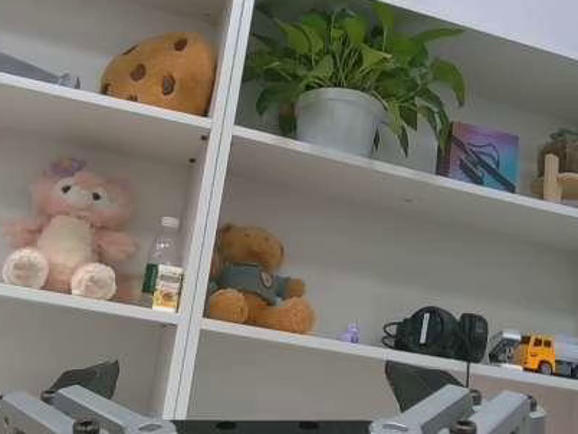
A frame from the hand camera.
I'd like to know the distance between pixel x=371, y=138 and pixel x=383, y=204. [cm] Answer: approx. 21.0cm
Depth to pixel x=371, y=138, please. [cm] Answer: approx. 113.4cm
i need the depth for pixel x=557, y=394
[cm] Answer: approx. 138.6cm
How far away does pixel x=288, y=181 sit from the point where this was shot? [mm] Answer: approx. 1214mm
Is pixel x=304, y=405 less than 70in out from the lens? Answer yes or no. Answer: yes
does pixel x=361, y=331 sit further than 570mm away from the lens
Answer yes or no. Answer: yes
